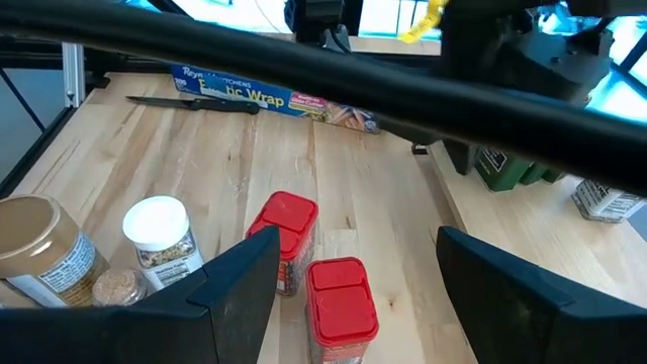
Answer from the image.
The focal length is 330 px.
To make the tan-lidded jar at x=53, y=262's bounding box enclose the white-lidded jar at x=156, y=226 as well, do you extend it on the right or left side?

Right.

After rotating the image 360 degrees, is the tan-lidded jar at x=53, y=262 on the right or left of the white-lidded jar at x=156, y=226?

Left.

